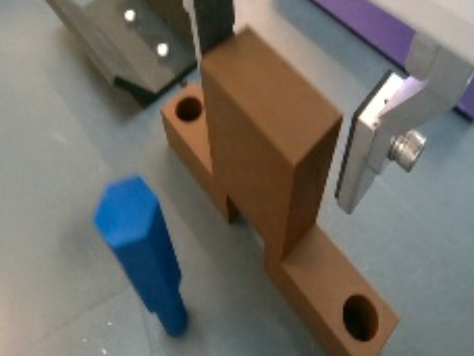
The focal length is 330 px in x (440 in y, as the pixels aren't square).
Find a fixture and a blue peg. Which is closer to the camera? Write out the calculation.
Fixture: pixel (125, 44), depth ≈ 28.9 cm
Blue peg: pixel (146, 252), depth ≈ 11.7 cm
Depths: 11.7 < 28.9
Closer: blue peg
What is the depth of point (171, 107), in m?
0.228
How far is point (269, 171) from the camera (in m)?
0.142
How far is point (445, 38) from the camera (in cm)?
6.6
